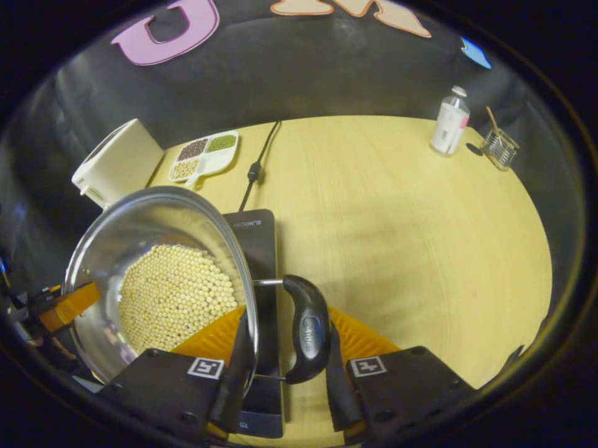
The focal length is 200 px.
**how far the surface at (157,289) from the surface at (177,289)**
Approximately 2.8 centimeters

**Could you tell me how far apart the surface at (415,139) and the surface at (156,227) really are?**
Approximately 51.5 centimeters

**If I'm looking through this camera, how far away is the surface at (117,264)?**
Approximately 17.2 centimeters

